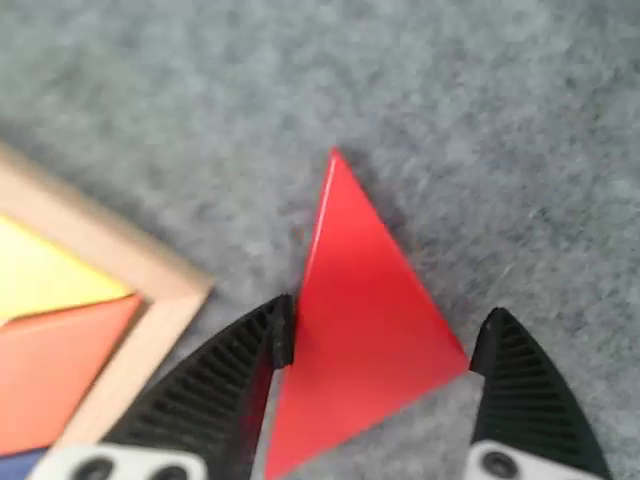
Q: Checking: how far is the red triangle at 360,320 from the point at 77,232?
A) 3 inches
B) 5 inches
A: A) 3 inches
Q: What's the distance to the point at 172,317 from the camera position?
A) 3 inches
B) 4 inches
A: B) 4 inches
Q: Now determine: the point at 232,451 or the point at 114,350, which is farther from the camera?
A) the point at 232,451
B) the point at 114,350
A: B) the point at 114,350
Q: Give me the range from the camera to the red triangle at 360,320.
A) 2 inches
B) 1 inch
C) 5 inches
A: C) 5 inches
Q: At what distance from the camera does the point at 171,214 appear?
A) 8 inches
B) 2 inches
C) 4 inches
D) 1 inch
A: C) 4 inches
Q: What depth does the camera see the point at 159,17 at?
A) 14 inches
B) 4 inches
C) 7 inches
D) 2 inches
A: B) 4 inches
